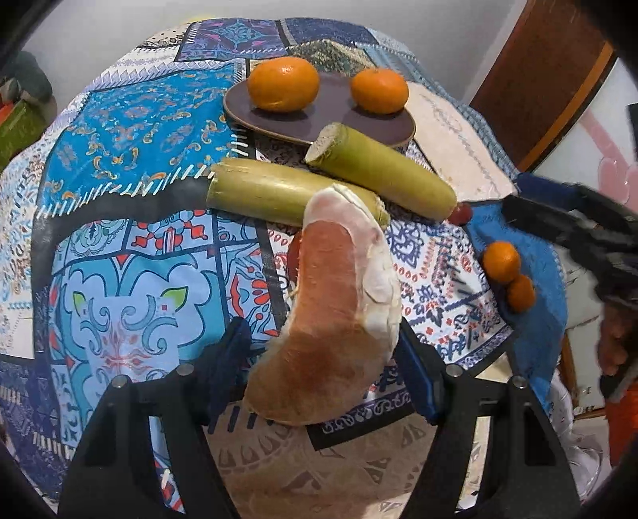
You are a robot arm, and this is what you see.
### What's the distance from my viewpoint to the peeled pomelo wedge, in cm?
~9.0 cm

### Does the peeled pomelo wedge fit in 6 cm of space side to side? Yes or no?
yes

